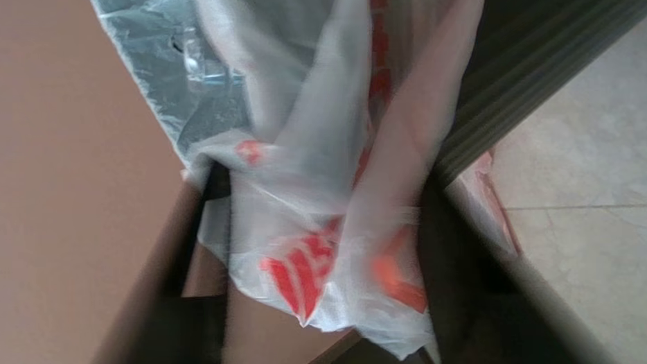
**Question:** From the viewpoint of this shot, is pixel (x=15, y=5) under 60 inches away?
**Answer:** Yes.

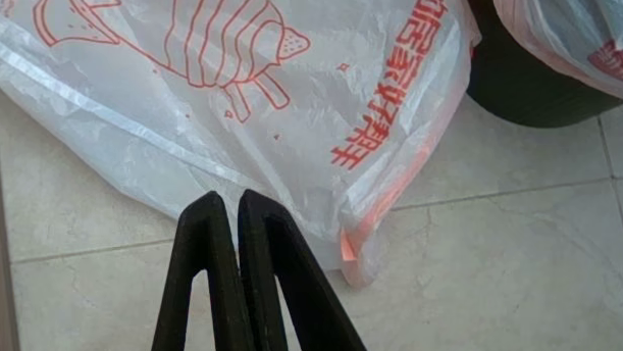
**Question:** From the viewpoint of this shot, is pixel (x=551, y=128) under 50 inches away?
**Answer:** Yes.

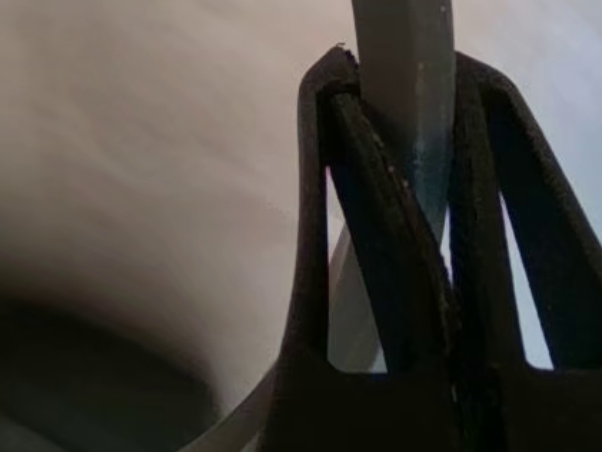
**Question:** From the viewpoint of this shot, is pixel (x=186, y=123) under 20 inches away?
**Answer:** No.

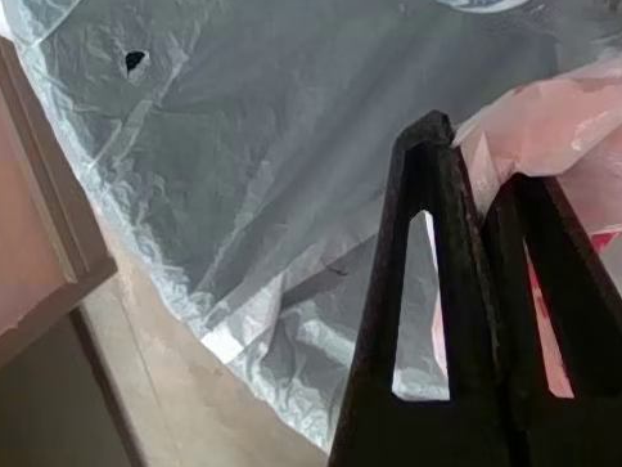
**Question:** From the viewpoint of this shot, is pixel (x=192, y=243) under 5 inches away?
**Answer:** No.

